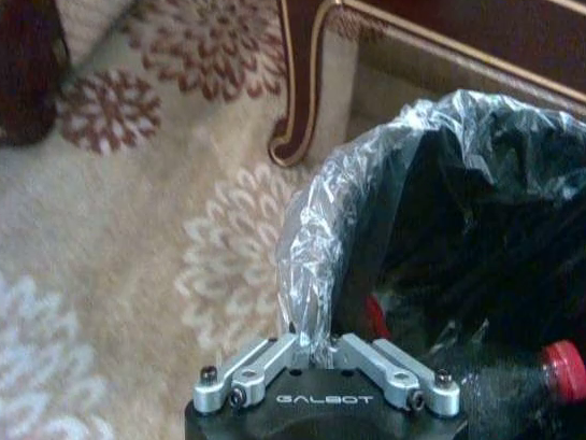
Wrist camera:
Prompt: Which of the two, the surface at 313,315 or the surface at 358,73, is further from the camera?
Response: surface at 358,73

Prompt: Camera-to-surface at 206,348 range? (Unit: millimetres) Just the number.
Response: 554

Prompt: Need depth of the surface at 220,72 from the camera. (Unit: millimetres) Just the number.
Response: 884

